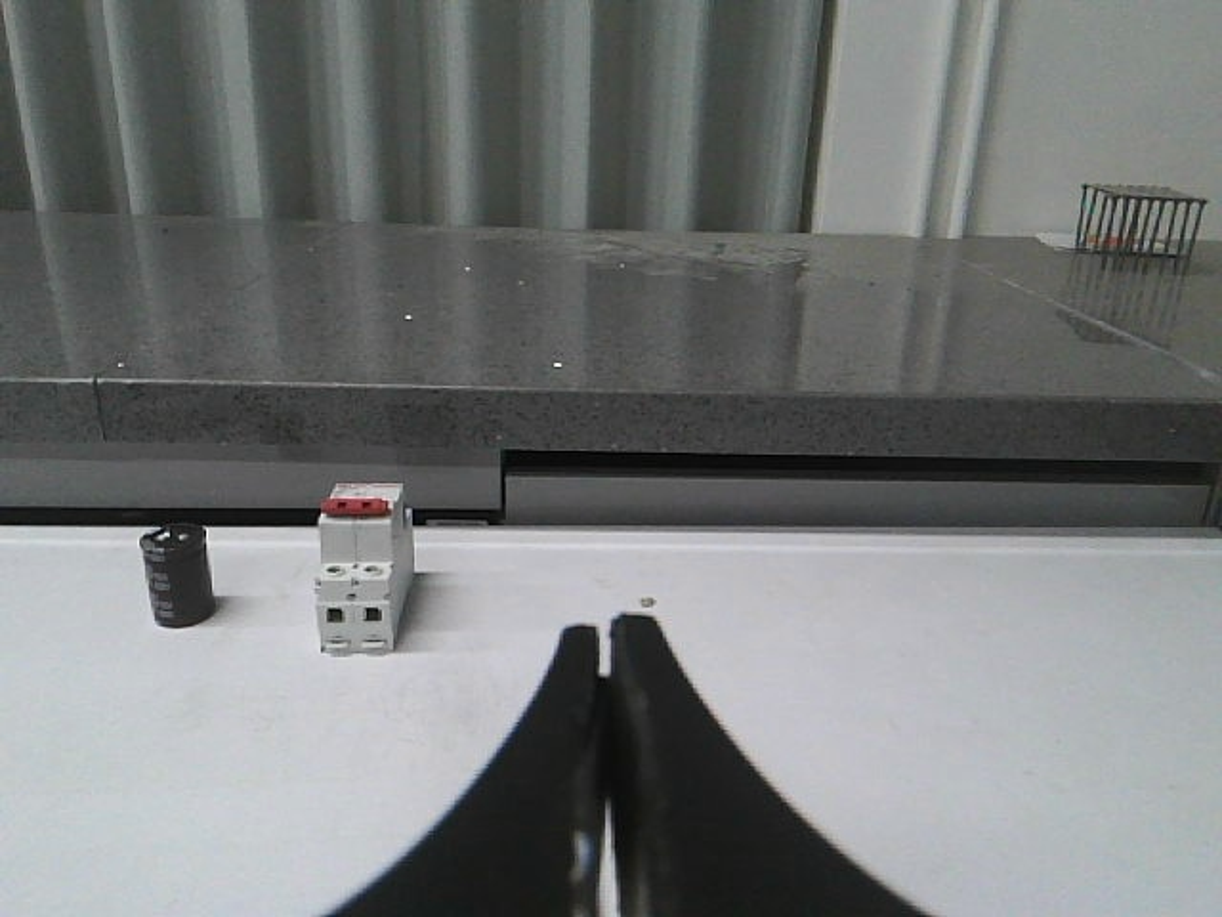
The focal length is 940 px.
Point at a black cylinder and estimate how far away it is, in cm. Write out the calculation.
Pixel: (174, 575)
Edge pixels: (170, 523), (185, 627)
Size in the image = √((185 - 170)² + (627 - 523)²) = 105 px
True size ≈ 5.3 cm
Depth = focal length · true size / size in the image = 940 · 5.3 / 105 = 47.4 cm
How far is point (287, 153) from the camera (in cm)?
107.3
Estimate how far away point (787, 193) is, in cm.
109.7
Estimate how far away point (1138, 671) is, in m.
0.472
